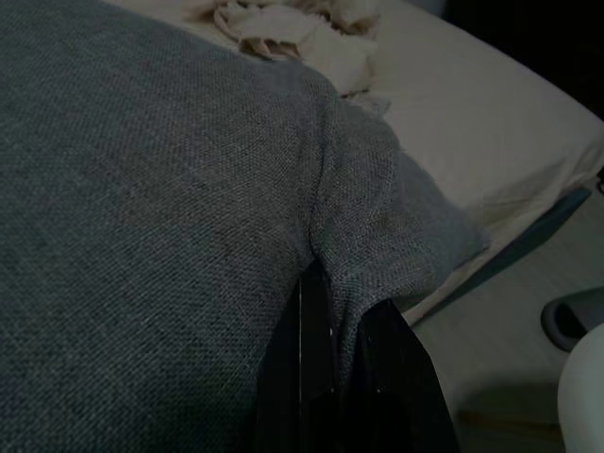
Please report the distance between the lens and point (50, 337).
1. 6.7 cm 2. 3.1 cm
1
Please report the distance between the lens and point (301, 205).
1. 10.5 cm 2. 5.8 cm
1
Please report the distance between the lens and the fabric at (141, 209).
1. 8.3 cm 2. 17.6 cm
1
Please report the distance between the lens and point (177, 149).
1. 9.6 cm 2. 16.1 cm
1
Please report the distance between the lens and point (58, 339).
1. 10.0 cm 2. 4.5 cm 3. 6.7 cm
3
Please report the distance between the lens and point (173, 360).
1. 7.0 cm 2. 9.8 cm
1
